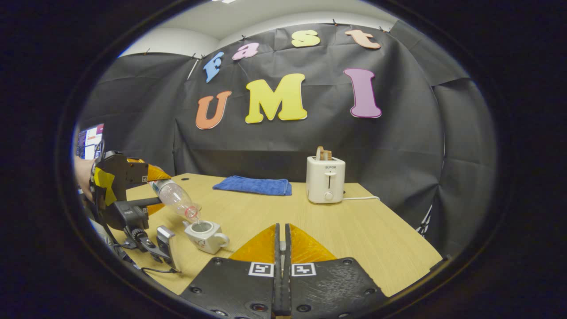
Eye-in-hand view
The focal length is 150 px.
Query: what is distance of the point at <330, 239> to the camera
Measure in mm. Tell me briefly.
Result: 285 mm or so.
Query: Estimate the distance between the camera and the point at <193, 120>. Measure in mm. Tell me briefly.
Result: Somewhere near 971 mm.
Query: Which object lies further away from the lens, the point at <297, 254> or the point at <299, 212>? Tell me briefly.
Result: Probably the point at <299, 212>.
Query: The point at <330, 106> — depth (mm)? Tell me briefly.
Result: Its depth is about 602 mm.
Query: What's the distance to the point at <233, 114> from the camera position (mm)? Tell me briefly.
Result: About 831 mm.
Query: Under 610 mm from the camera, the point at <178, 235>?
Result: yes
